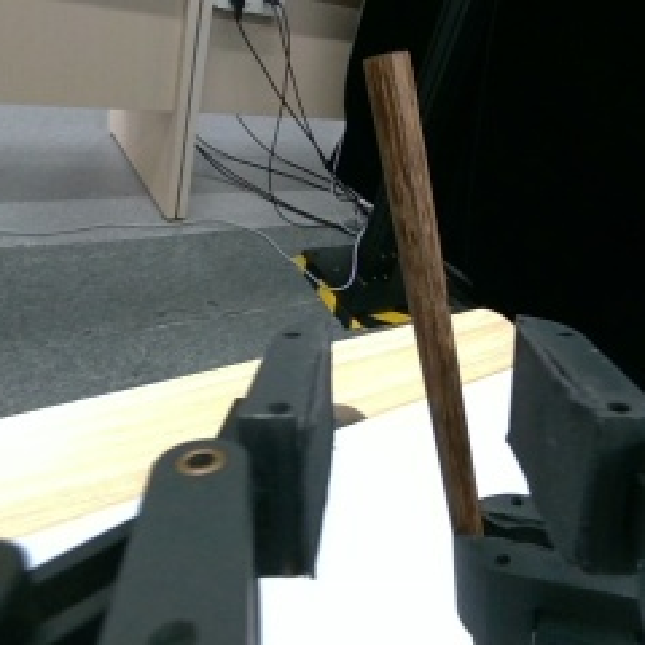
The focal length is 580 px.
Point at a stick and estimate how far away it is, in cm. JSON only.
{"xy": [415, 229], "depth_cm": 9.7}
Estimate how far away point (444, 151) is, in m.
1.481
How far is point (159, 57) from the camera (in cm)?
141.5
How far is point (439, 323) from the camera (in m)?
0.104
